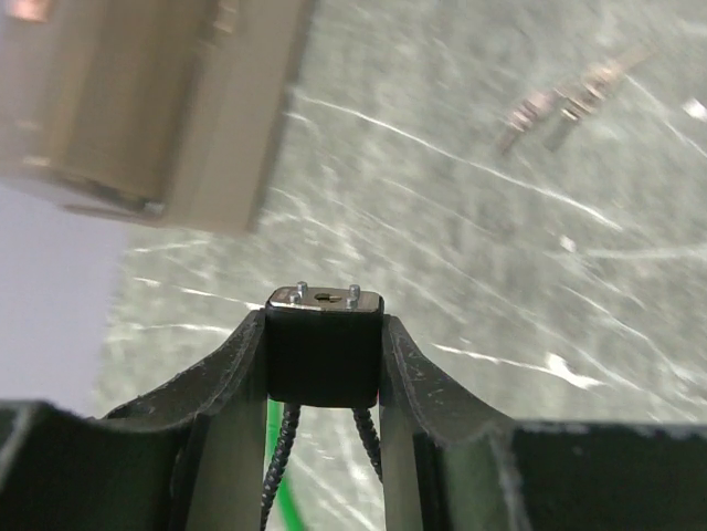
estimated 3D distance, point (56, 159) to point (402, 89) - 29 cm.
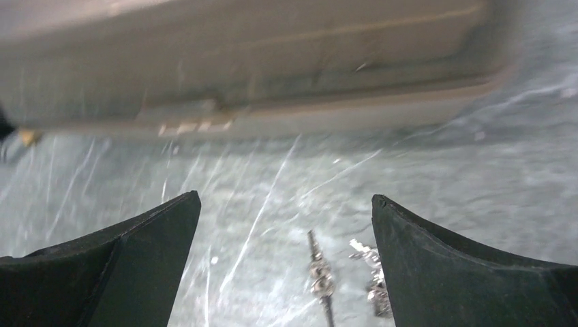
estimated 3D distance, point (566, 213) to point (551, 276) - 26 cm.
